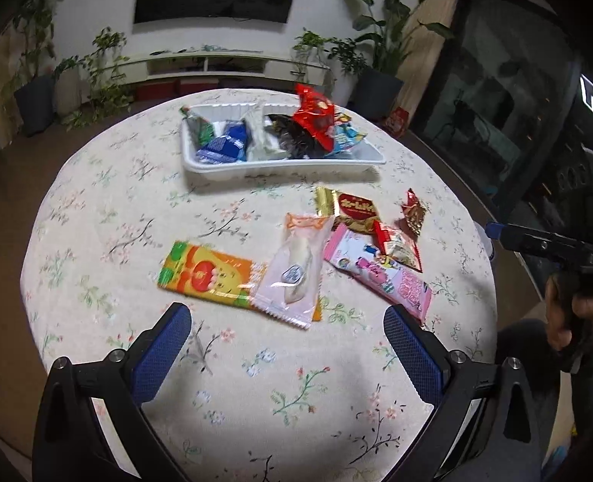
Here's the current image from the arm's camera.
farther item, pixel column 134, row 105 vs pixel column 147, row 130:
Pixel column 134, row 105.
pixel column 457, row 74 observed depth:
162.1 cm.
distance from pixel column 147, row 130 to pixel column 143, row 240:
23.6 cm.
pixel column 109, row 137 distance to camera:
26.4 cm.
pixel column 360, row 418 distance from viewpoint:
13.2 cm.
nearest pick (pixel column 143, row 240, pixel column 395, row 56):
Pixel column 143, row 240.
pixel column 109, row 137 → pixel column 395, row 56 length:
234.1 cm.
